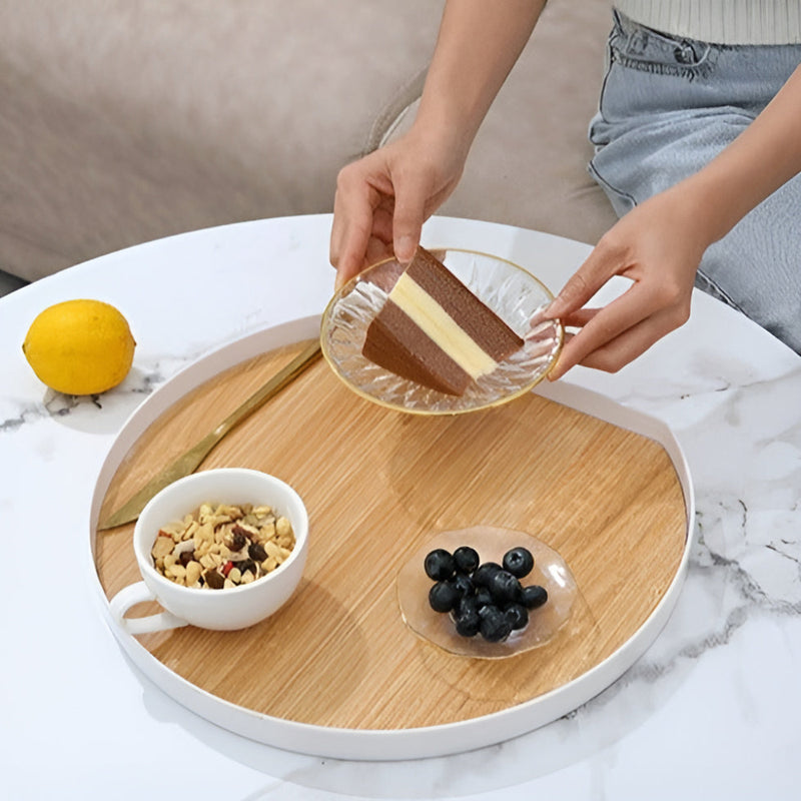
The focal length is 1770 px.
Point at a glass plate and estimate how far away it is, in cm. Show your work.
Pixel: (489, 289)
Endpoints: (322, 343), (561, 327)
Size in pixels = sqrt((561 - 322)^2 + (343 - 327)^2) = 240 px
Actual size ≈ 15.3 cm
Depth = focal length * actual size / size in pixels = 1770 * 15.3 / 240 = 112.8 cm
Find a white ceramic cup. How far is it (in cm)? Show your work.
Pixel: (211, 600)
Endpoints: (125, 630), (293, 490)
Size in pixels = sqrt((293 - 125)^2 + (630 - 490)^2) = 219 px
Actual size ≈ 12.3 cm
Depth = focal length * actual size / size in pixels = 1770 * 12.3 / 219 = 99.4 cm
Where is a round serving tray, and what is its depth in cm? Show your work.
Pixel: (370, 537)
Endpoints: (95, 552), (686, 552)
Size in pixels = 686 - 95 = 591 px
Actual size ≈ 35.9 cm
Depth = focal length * actual size / size in pixels = 1770 * 35.9 / 591 = 107.5 cm
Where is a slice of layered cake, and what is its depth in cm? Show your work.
Pixel: (438, 329)
Endpoints: (383, 305), (502, 359)
Size in pixels = sqrt((502 - 383)^2 + (359 - 305)^2) = 131 px
Actual size ≈ 8.2 cm
Depth = focal length * actual size / size in pixels = 1770 * 8.2 / 131 = 110.8 cm
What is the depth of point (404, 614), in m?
1.027
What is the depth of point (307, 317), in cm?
121.1
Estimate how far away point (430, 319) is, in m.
1.119
